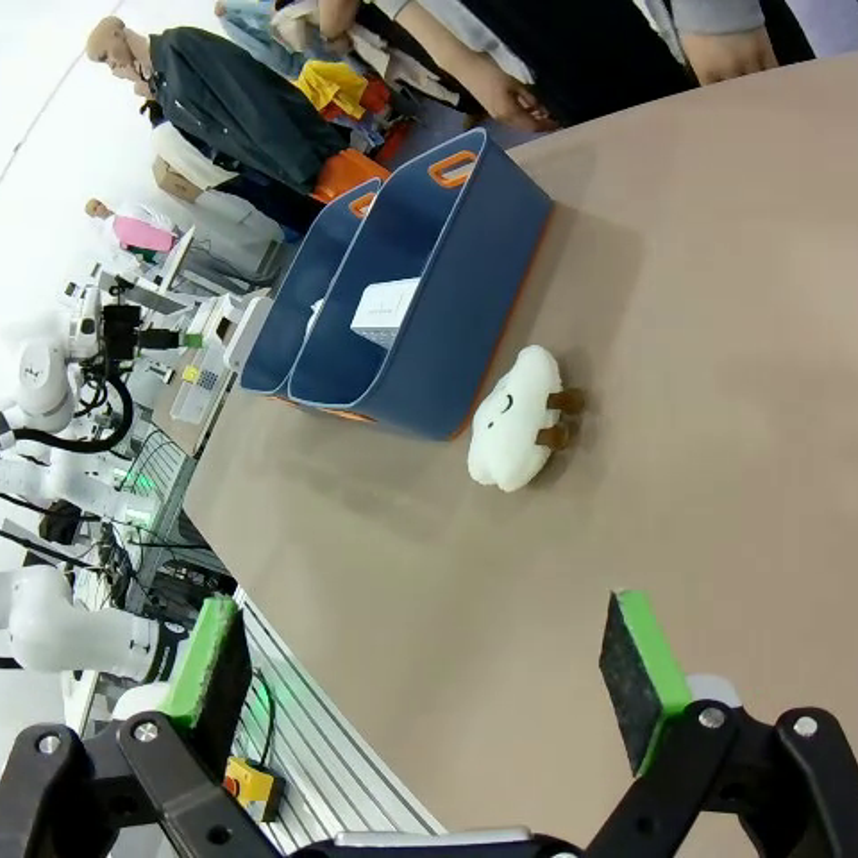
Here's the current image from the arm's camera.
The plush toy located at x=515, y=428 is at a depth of 41.8 centimeters.
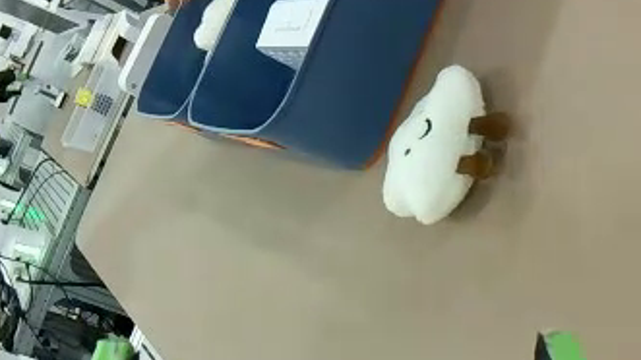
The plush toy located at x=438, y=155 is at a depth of 41.6 centimeters.
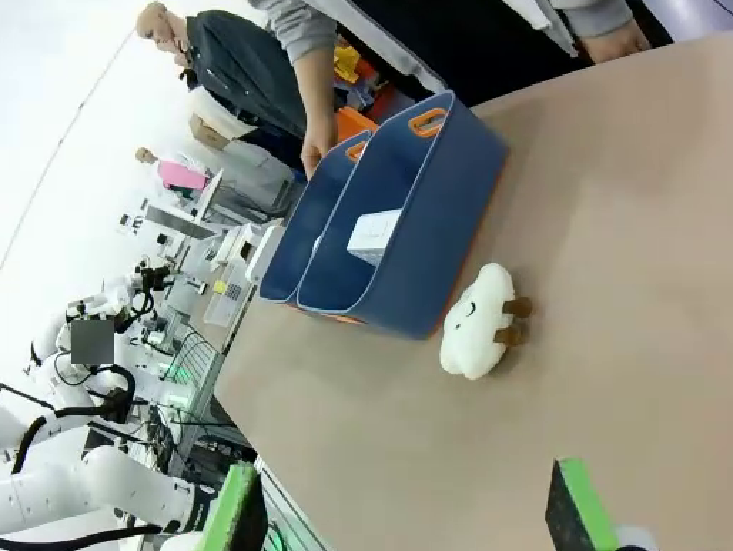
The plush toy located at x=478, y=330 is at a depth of 41.8 centimeters.
